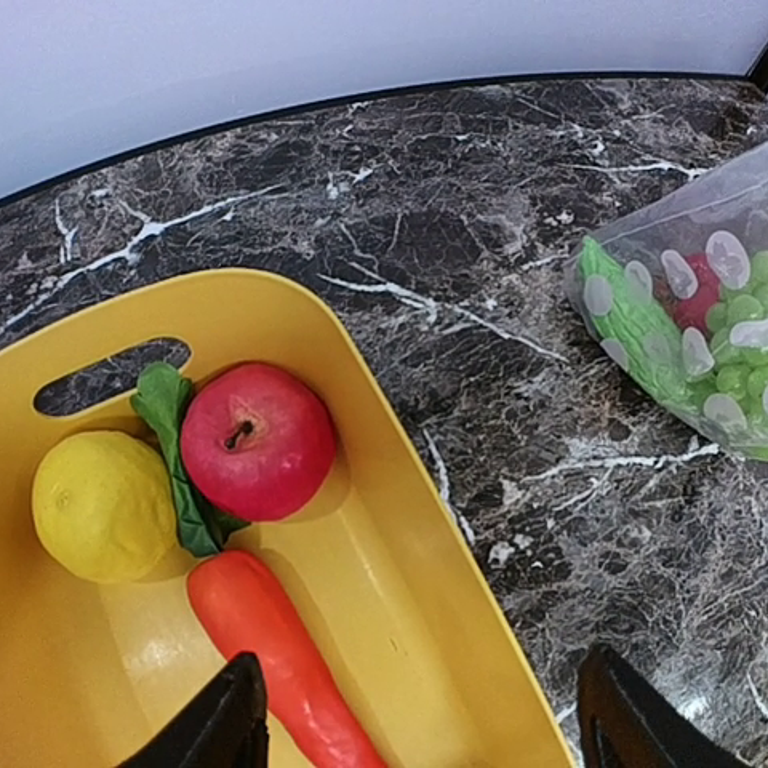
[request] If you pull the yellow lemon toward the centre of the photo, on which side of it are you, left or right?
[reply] right
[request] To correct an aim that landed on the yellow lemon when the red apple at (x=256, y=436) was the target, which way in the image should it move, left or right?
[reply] right
